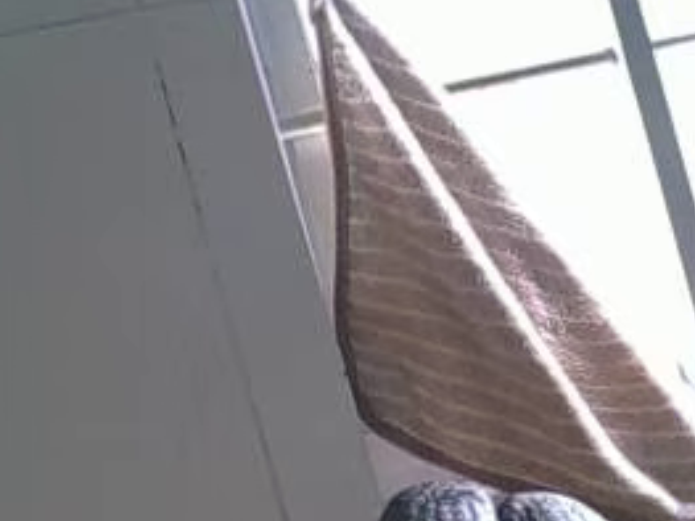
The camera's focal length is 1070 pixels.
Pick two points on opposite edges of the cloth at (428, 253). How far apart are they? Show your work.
Real span ≈ 11.0 cm
Edge pixels: (336, 330), (507, 188)
Span in pixels = √((507 − 336)² + (330 − 188)²) = 222 px
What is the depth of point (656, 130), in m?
0.56
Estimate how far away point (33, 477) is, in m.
0.45
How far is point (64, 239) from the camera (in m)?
0.45
